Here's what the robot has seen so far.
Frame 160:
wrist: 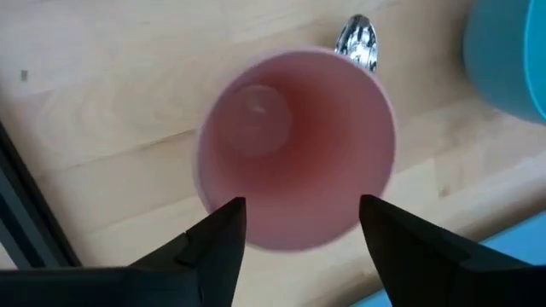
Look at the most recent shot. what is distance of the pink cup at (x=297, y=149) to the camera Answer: Around 18.1cm.
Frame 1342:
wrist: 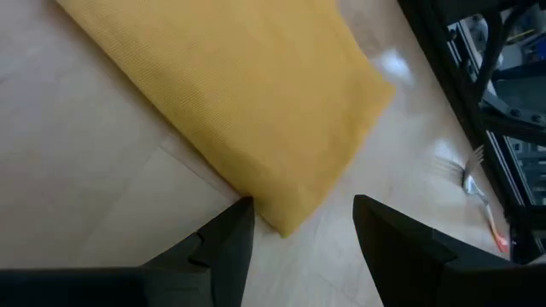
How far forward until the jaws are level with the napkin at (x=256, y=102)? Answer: Around 2.7cm.
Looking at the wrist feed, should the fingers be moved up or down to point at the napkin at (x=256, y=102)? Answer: Up.
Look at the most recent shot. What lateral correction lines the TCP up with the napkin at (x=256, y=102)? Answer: Left 1.9cm.
